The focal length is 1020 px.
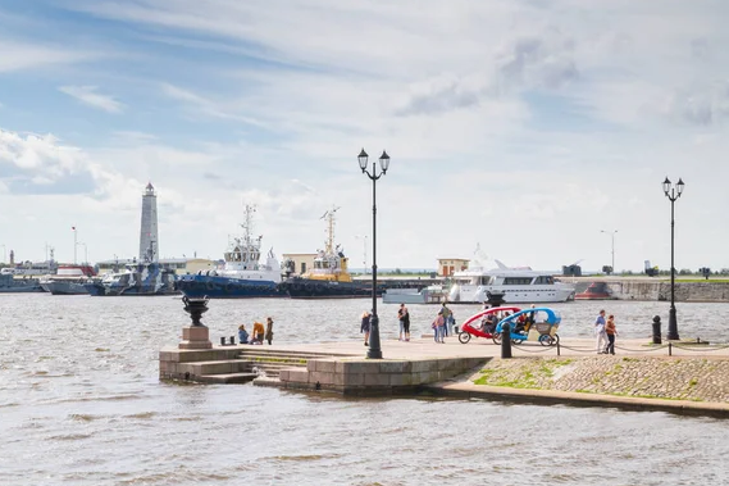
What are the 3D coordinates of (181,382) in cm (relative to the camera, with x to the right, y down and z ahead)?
(-609, 465, 3400)

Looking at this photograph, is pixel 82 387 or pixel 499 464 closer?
pixel 499 464

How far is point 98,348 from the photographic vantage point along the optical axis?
5299 cm

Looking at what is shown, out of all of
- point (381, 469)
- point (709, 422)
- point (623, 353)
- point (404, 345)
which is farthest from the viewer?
point (404, 345)

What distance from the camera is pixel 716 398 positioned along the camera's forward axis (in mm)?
25172

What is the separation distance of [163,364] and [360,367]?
8.93 m

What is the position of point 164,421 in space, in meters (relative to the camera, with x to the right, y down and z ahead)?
(-5.10, 4.55, 26.11)

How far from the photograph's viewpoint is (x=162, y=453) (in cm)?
2192

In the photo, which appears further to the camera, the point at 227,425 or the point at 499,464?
the point at 227,425

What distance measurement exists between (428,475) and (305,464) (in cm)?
265

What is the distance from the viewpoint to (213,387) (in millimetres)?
32217

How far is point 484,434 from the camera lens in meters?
23.0

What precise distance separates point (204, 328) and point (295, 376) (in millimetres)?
5578

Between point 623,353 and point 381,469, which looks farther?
point 623,353

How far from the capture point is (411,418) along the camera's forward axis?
83.3ft

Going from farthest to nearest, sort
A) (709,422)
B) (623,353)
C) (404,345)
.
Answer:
(404,345) > (623,353) > (709,422)

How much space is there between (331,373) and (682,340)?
1471 centimetres

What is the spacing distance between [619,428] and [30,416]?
15.6 m

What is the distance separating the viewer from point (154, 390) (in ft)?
106

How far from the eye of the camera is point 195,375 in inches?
1331

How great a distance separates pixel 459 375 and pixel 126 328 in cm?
4690

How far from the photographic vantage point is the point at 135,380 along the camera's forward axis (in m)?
36.1

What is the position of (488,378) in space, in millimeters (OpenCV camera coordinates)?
(3575, 3908, 29386)
